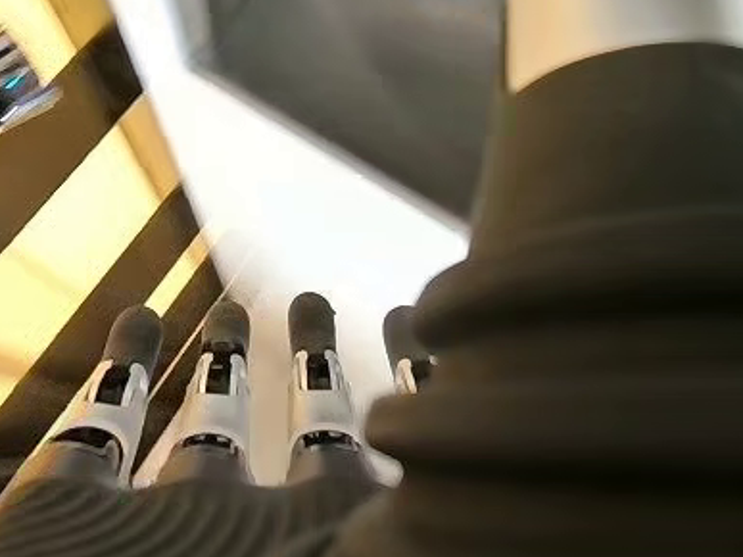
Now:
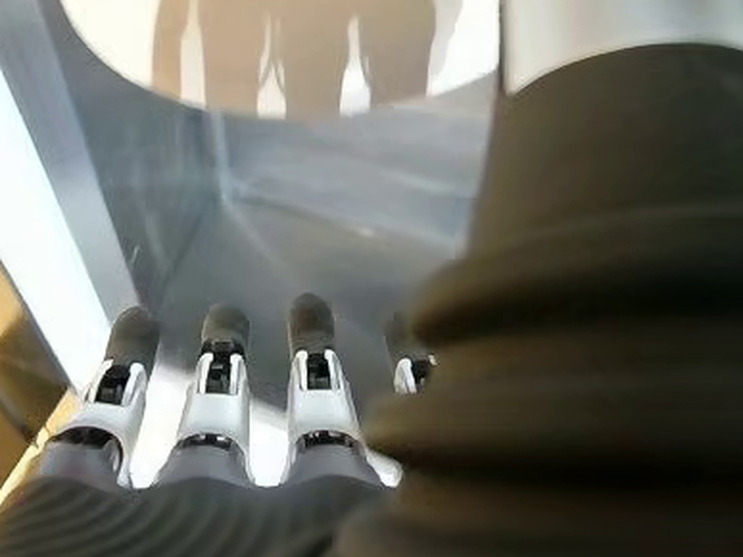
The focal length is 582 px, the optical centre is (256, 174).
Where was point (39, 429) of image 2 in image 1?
[117, 119]
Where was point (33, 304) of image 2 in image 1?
[117, 17]
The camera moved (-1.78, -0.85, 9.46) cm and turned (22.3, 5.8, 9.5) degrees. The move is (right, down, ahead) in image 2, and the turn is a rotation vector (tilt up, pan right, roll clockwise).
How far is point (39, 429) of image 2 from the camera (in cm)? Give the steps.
In image 1: (117, 119)
Lens distortion: small
Corrected for the turn = (117, 119) rotated by (-22.3, -5.8, -9.5) degrees = (56, 384)
Parallax in y = 384 − 429 = -45 px
Pixels from centre = 384 − 174 = 210 px
Depth = (focal length × move down − pixels from centre × move ahead) ÷ parallax = (582 × (-0.85) − 210 × 9.46) ÷ (-45) = (-494.7 − 1986.6) ÷ (-45) = -2481.3 ÷ (-45) = 55.1 cm
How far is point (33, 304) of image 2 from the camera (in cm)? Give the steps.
In image 1: (117, 17)
Lens distortion: small
Corrected for the turn = (117, 17) rotated by (-22.3, -5.8, -9.5) degrees = (50, 276)
Parallax in y = 276 − 304 = -28 px
Pixels from centre = 276 − 174 = 102 px
Depth = (focal length × move down − pixels from centre × move ahead) ÷ parallax = (582 × (-0.85) − 102 × 9.46) ÷ (-28) = (-494.7 − 964.92) ÷ (-28) = -1459.62 ÷ (-28) = 52.1 cm
